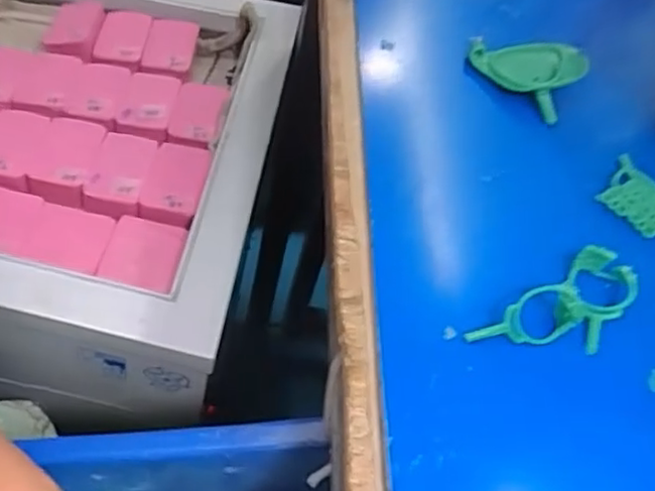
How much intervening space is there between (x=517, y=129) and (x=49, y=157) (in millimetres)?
334

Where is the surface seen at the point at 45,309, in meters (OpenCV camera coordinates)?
(-0.178, 0.040, 0.388)

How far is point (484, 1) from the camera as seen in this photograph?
40.9 cm

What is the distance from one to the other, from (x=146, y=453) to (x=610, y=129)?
26.6 cm

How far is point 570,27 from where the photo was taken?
1.304 ft

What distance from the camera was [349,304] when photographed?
257mm

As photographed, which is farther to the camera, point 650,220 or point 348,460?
point 650,220

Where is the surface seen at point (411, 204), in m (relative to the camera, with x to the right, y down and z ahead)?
(0.032, -0.018, 0.291)

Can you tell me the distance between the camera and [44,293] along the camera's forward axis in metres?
0.397

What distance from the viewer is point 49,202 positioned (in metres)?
0.472

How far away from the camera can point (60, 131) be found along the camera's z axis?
1.647ft

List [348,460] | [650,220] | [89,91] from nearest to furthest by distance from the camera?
[348,460] → [650,220] → [89,91]

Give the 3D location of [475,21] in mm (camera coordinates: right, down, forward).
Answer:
(78, -128, 391)

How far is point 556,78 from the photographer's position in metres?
0.343

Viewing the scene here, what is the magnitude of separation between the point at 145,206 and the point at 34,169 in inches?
3.60

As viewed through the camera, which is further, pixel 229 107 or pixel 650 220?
pixel 229 107

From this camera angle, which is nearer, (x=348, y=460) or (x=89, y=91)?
(x=348, y=460)

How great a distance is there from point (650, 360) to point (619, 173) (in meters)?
0.095

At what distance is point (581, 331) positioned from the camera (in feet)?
0.870

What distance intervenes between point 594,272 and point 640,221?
0.041m

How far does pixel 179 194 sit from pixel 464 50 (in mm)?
229

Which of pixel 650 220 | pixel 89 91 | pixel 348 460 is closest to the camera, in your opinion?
pixel 348 460

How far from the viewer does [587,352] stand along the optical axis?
0.868 feet
